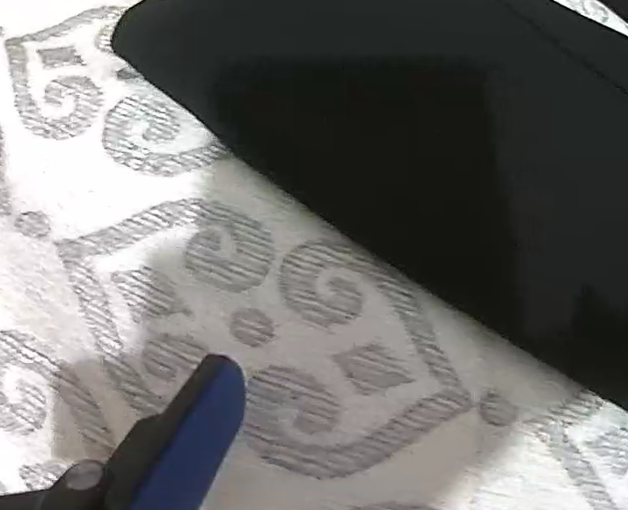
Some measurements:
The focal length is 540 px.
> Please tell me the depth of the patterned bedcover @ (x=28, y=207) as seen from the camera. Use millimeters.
About 147 mm.
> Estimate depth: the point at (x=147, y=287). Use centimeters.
14.2 cm from the camera.
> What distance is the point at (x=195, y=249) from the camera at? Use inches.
About 5.8 in.
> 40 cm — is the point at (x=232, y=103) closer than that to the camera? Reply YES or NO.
YES.
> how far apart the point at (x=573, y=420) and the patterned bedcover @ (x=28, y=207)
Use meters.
Somewhere around 0.169 m.
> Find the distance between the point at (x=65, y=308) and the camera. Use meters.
0.136 m.
